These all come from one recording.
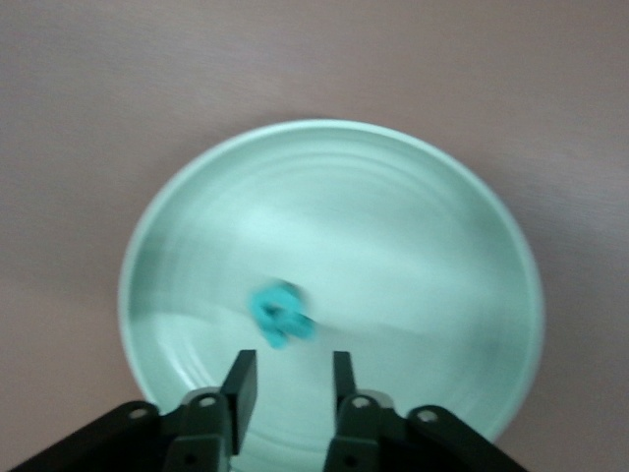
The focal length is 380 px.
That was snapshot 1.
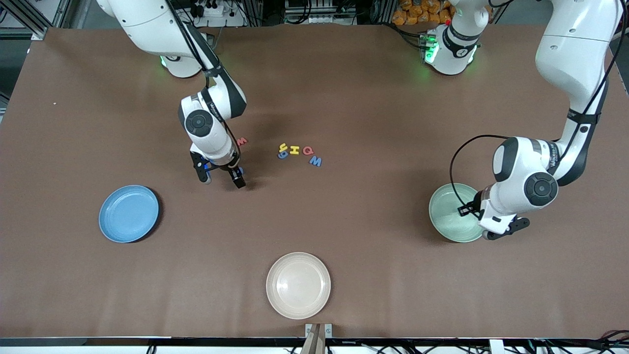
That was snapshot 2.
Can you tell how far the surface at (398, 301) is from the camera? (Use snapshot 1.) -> I'd say 19.8 centimeters.
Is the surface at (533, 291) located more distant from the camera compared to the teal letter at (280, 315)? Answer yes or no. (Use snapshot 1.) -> no
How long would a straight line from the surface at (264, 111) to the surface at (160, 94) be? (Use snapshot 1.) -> Roughly 5.2 centimeters.
